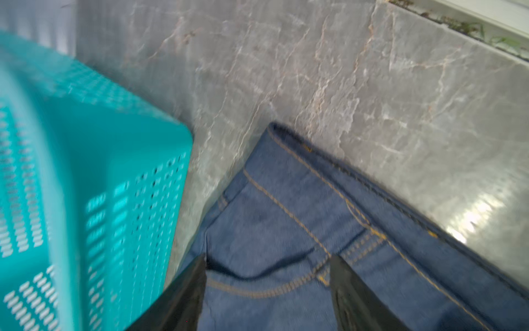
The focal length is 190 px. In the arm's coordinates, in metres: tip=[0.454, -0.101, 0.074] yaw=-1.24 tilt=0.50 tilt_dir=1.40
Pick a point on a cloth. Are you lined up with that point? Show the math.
Cloth: pixel (298, 209)
Where the gripper would land: (294, 214)
Error right in the picture: about 0.003 m
Error up in the picture: about 0.004 m
Picture right, in the arm's axes = (cos(yaw), sin(yaw)) = (cos(-1.24), sin(-1.24)) = (0.325, -0.946)
Picture up, in the arm's axes = (-sin(yaw), cos(yaw)) = (0.946, 0.325)
Move = error right * picture right + error up * picture up = 0.003 * (0.325, -0.946) + 0.004 * (0.946, 0.325) = (0.005, -0.002) m
New position = tip + move = (0.454, -0.101) + (0.005, -0.002) = (0.459, -0.103) m
Length of the move = sqrt(0.005^2 + (-0.002)^2) = 0.005 m
Lined up (within 0.02 m)? 0.005 < 0.02, so yes
